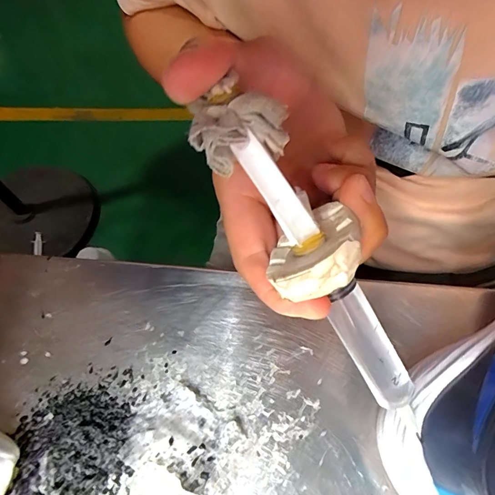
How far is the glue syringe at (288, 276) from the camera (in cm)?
12.9
